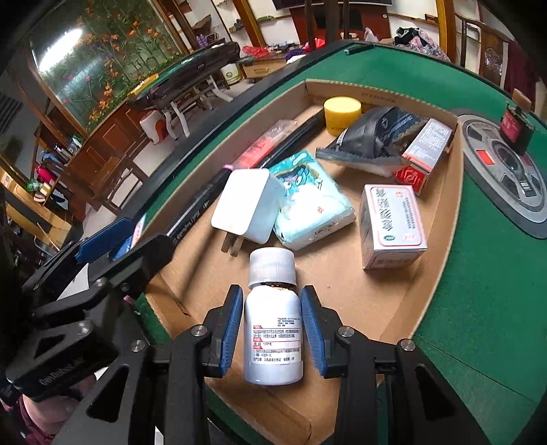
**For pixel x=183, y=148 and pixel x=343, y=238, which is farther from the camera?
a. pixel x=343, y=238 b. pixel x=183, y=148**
b

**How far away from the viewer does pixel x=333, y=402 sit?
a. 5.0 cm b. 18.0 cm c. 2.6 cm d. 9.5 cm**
d

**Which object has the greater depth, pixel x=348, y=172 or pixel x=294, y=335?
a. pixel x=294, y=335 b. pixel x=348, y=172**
b

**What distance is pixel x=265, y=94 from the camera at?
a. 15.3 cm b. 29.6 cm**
b

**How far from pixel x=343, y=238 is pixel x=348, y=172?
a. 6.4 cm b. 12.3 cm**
a

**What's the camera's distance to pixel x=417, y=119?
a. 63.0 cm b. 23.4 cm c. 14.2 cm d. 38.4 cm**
c

